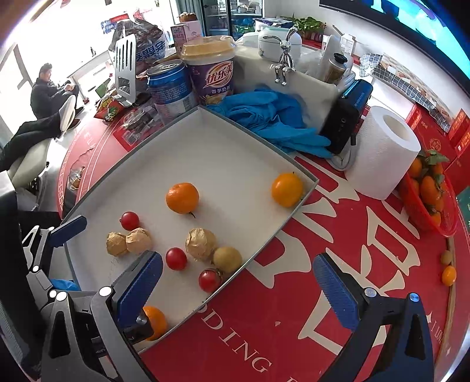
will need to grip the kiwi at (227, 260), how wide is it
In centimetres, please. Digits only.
3
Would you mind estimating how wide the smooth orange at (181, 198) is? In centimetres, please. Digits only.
4
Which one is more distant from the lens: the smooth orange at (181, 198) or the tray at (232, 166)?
tray
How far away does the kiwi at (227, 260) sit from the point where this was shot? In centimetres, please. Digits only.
16
